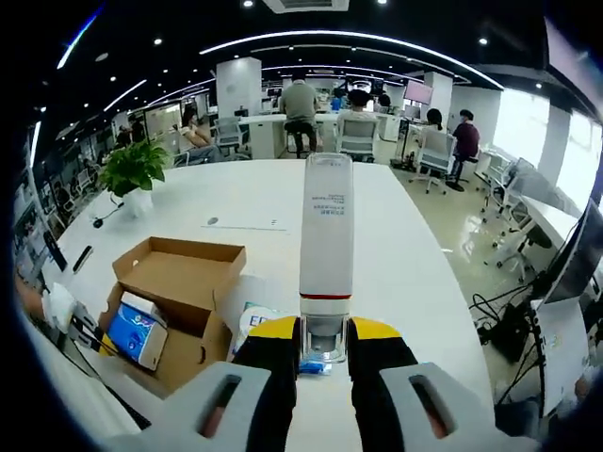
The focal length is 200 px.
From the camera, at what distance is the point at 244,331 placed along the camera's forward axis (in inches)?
10.04

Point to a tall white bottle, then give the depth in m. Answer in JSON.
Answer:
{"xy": [326, 236], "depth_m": 0.100}

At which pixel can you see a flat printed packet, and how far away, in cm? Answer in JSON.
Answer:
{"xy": [253, 317], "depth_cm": 27.2}

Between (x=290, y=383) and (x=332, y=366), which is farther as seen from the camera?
(x=332, y=366)

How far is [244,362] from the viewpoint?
64 millimetres

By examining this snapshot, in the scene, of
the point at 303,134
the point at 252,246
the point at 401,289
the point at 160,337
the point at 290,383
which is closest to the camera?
the point at 290,383

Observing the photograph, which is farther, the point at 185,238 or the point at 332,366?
the point at 185,238

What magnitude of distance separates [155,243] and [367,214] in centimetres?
62.7

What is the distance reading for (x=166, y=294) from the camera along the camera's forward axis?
26.5cm

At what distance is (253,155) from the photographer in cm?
311.4

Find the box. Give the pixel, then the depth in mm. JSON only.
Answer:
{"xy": [178, 273], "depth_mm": 332}

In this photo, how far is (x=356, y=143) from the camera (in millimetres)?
2175

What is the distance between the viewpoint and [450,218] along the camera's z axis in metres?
2.09

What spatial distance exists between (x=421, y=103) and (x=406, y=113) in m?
0.35

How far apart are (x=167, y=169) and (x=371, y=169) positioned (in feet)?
4.30

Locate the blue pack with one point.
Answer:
(132, 333)

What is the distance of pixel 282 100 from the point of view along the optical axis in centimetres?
226.4

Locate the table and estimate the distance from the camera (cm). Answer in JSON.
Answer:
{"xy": [404, 264], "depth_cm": 45.3}

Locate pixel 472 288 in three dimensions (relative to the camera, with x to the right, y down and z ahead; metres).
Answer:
(1.361, 0.509, 1.283)

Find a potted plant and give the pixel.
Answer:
(132,169)

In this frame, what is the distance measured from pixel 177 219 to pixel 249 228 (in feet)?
0.99

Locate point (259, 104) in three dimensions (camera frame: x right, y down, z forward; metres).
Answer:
(-1.545, -3.461, 4.507)

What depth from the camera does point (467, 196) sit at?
2.66 meters
